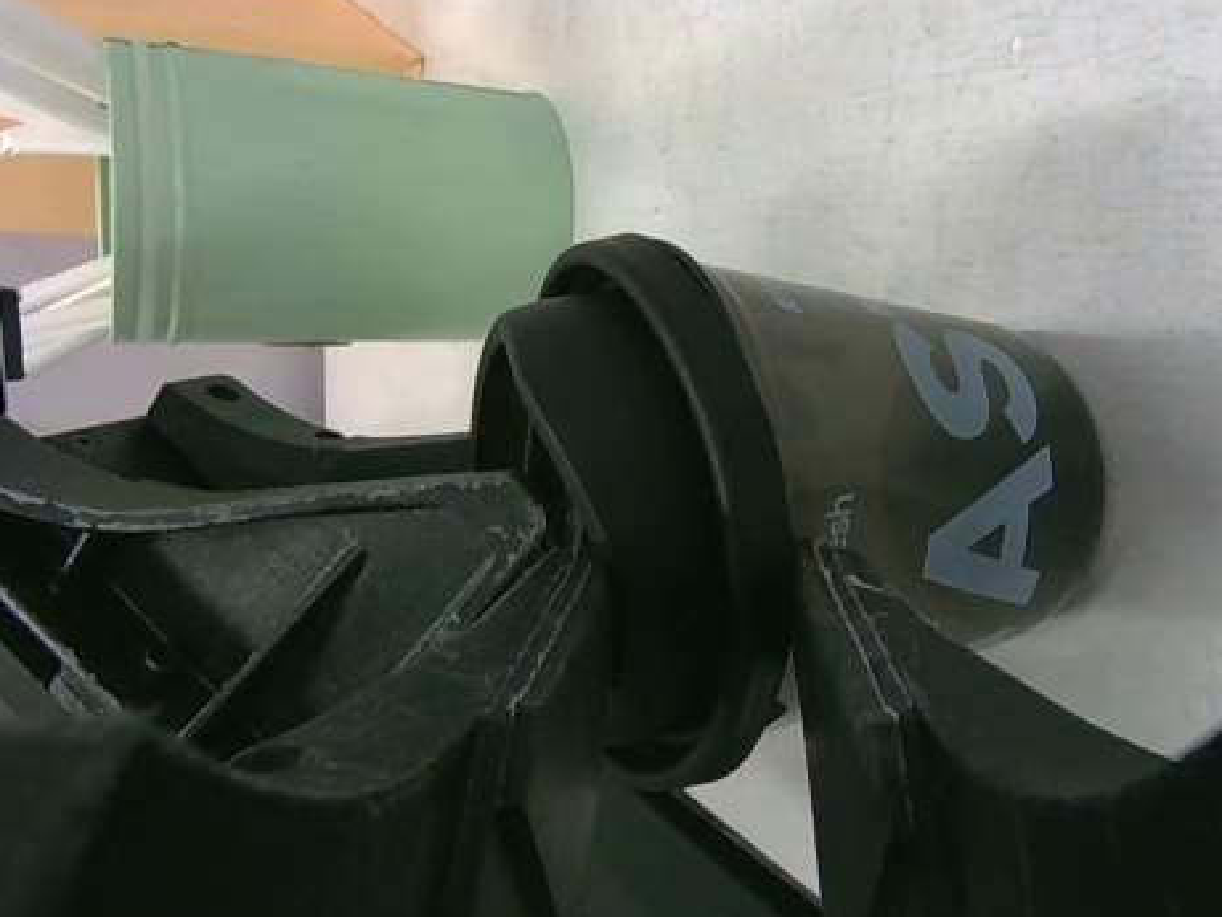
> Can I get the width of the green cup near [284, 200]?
9.7 cm
